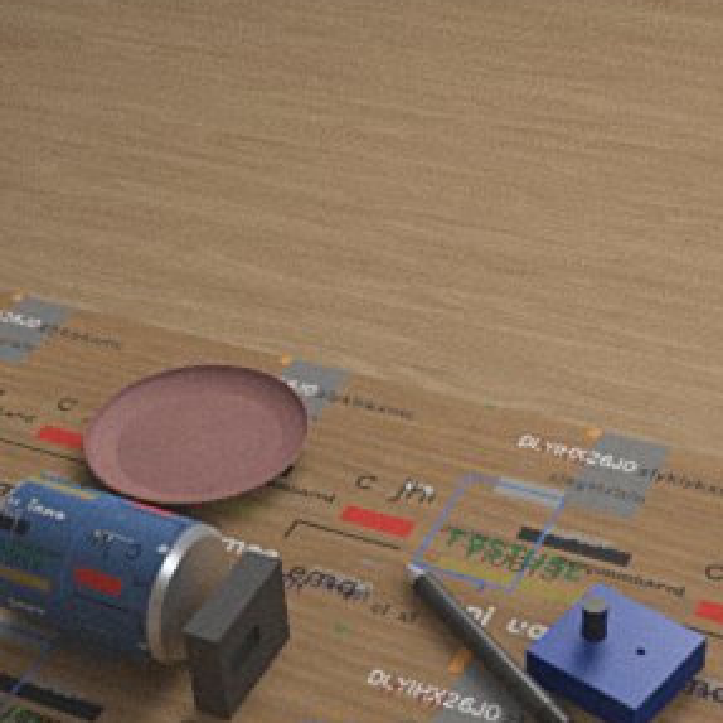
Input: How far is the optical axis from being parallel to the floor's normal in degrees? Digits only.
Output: 55
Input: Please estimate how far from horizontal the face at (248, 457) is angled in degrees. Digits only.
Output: 0
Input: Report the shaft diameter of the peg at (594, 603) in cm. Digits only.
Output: 1.3
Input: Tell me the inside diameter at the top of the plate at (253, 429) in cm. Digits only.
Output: 13.3
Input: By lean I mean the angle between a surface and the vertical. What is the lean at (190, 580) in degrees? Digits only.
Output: 0
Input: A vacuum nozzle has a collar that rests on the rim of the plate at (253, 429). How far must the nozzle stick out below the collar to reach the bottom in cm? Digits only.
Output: 0.9
